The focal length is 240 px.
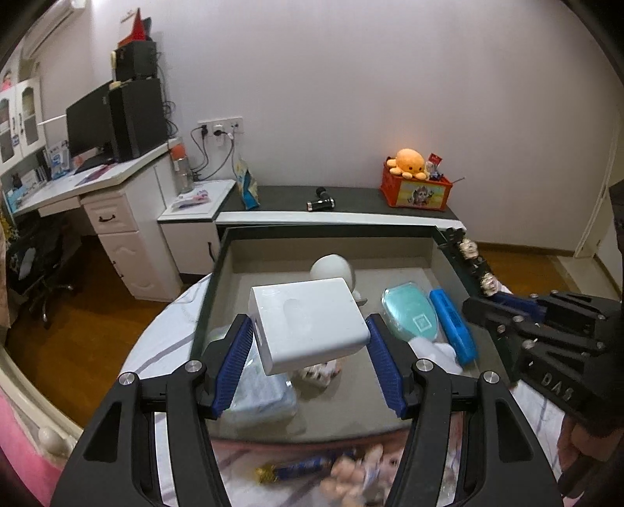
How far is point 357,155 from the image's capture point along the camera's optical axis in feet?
3.769

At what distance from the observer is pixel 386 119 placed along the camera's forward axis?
1016mm

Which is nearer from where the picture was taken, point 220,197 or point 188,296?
point 188,296

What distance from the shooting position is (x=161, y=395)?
62 mm

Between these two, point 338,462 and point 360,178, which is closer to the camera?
point 338,462

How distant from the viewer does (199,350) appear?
0.566ft

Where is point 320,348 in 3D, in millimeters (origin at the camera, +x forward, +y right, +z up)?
(94, 6, -38)

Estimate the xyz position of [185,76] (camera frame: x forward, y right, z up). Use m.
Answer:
(0.846, -0.610, 0.914)

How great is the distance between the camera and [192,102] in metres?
0.948

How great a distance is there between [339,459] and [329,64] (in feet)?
4.168

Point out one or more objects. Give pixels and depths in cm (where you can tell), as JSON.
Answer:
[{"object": "white rectangular box", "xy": [304, 312], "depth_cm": 10.4}, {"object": "blue-and-yellow tube", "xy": [300, 466]}, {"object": "white desk", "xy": [116, 180], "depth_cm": 66.4}, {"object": "dark-rimmed storage box", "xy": [332, 230], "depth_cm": 29.4}, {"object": "teal oval case", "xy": [410, 316], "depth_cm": 21.1}]

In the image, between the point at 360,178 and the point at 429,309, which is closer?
the point at 429,309

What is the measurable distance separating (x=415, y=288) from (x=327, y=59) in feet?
3.696

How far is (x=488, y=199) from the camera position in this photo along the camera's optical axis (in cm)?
124.1

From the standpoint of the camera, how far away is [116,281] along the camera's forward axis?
1.214 metres

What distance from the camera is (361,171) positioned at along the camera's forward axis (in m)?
1.202

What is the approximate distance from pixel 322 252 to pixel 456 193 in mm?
1363

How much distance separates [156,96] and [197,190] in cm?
56.4
